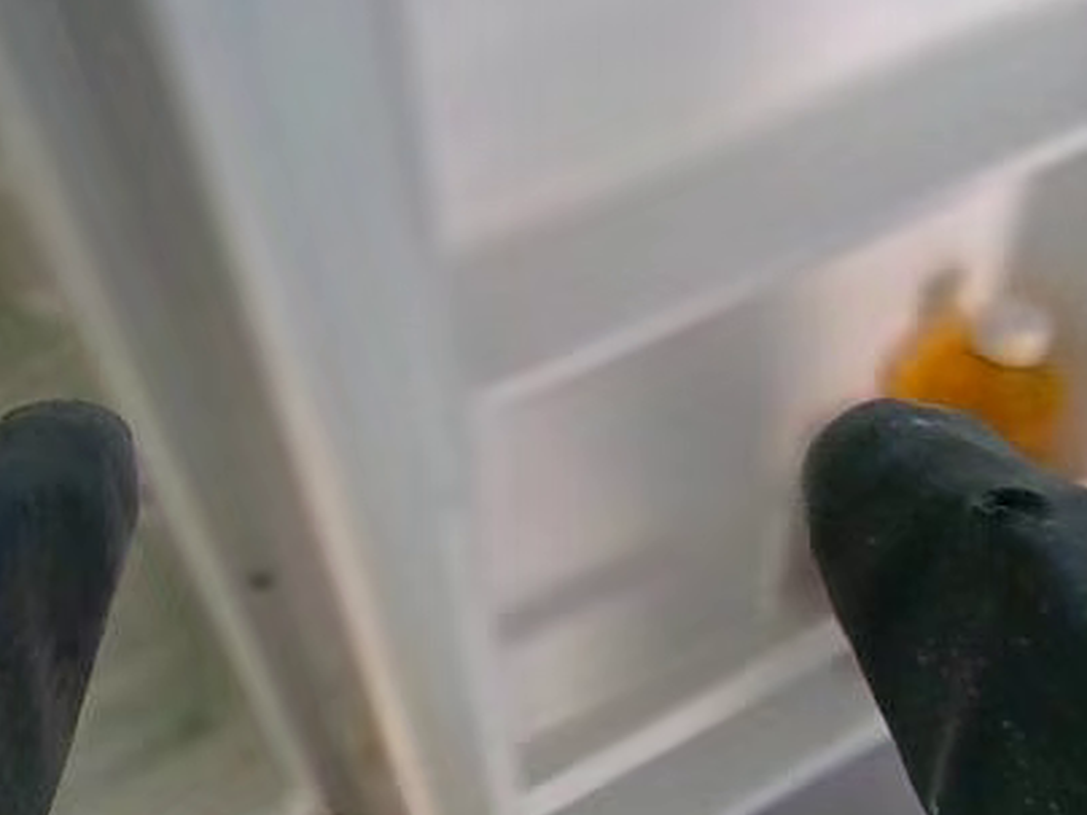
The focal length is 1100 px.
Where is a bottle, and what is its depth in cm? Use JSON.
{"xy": [988, 369], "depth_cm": 49.3}
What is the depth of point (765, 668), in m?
0.514
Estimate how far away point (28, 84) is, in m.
0.268
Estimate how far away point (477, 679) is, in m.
0.390
